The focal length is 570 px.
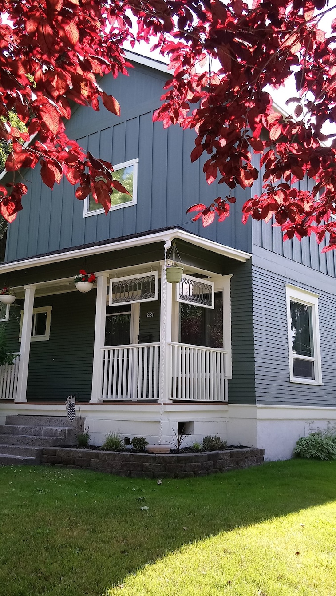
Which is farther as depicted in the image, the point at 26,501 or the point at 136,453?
the point at 136,453

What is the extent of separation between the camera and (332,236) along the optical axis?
4809 mm

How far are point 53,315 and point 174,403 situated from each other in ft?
17.4

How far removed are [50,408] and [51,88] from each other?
8.59 meters

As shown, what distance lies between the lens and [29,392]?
14319 millimetres

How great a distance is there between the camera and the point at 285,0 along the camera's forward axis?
10.6 feet

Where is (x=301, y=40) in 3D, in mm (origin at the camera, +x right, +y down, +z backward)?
(864, -1666, -3574)

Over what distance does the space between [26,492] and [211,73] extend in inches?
205

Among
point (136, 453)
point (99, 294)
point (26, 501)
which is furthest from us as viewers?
point (99, 294)

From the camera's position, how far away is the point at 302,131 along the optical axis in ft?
12.2

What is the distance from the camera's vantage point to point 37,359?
1416 centimetres

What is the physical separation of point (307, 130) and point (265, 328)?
7.54 metres

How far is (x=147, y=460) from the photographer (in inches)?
330

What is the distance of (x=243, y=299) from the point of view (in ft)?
35.3

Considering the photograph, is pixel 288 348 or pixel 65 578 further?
pixel 288 348

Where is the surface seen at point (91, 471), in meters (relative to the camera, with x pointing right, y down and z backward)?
(-1.12, 2.53, -8.58)

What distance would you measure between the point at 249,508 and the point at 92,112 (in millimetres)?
11223

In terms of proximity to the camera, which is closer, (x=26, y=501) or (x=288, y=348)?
(x=26, y=501)

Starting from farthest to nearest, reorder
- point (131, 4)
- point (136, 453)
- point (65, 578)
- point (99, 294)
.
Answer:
1. point (99, 294)
2. point (136, 453)
3. point (65, 578)
4. point (131, 4)

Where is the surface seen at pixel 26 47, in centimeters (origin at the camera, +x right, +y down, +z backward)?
(-95, -167, -367)

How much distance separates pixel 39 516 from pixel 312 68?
15.6 ft

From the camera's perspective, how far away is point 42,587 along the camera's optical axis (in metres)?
4.13

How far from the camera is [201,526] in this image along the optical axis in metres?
5.60
